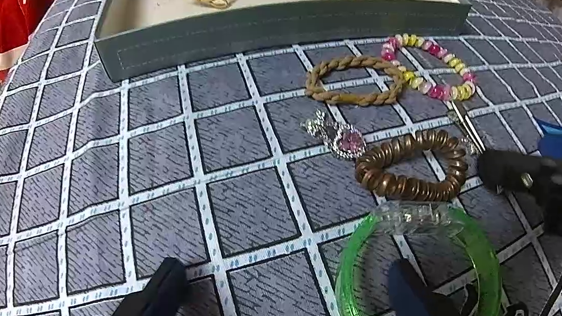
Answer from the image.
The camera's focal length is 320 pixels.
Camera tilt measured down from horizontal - 54°
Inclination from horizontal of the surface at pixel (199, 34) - 87°
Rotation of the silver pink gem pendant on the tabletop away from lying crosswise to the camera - 54°
